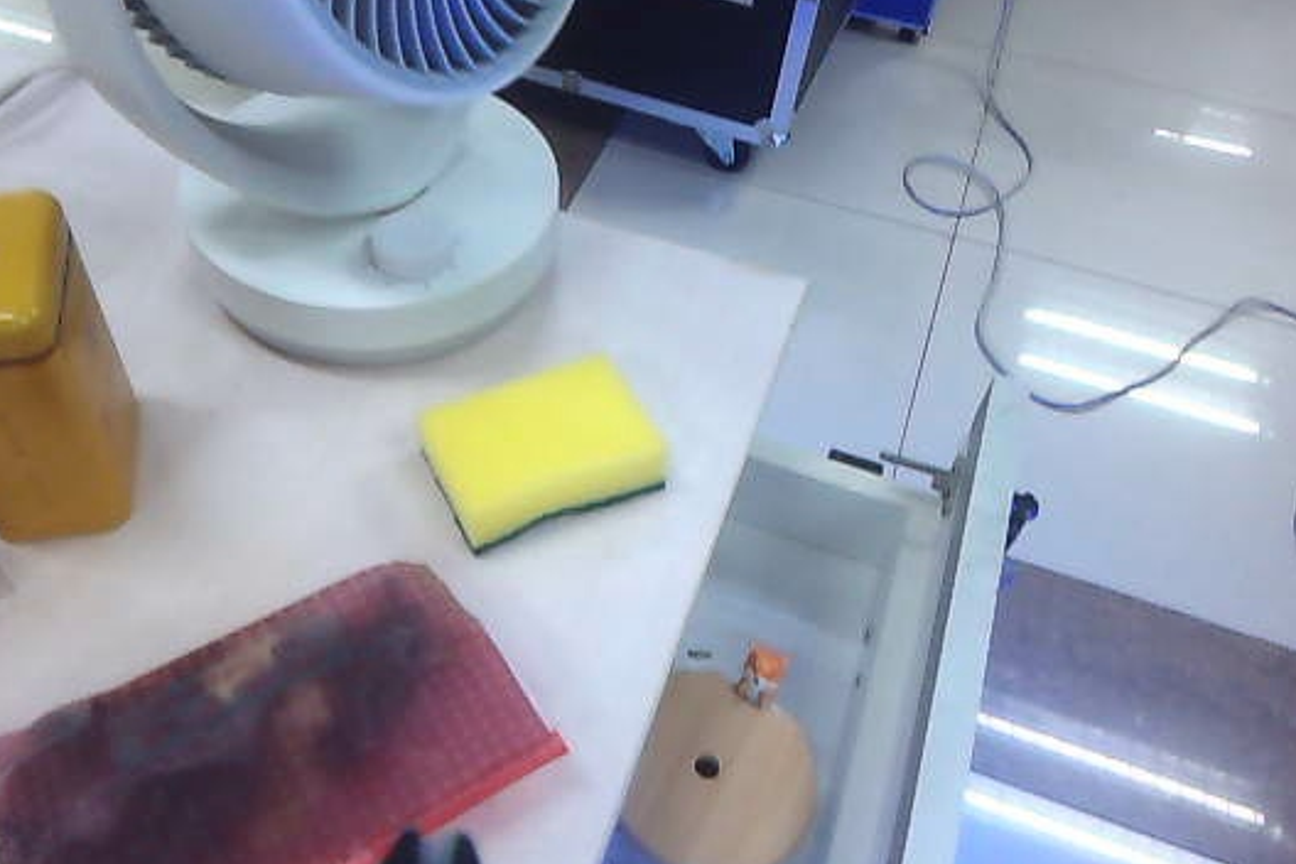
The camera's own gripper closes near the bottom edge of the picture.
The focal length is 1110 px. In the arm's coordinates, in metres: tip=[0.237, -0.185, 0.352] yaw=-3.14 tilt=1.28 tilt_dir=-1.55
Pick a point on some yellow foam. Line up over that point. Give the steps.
Yellow foam: at (531, 450)
Where the gripper would land: below the picture
Offset right in the picture: about -0.009 m
Offset up in the picture: about 0.306 m
Picture right, in the arm's axes = (cos(yaw), sin(yaw)) = (cos(-3.14), sin(-3.14)) = (-1.000, -0.002)
Picture up, in the arm's axes = (-sin(yaw), cos(yaw)) = (0.002, -1.000)
Move = offset right * picture right + offset up * picture up = -0.009 * (-1.000, -0.002) + 0.306 * (0.002, -1.000) = (0.010, -0.306) m
New position = tip + move = (0.237, -0.185) + (0.010, -0.306) = (0.247, -0.491) m
Distance to move = sqrt(0.010^2 + (-0.306)^2) = 0.306 m
Already lined up (within 0.02 m)? 0.306 >= 0.02, so no
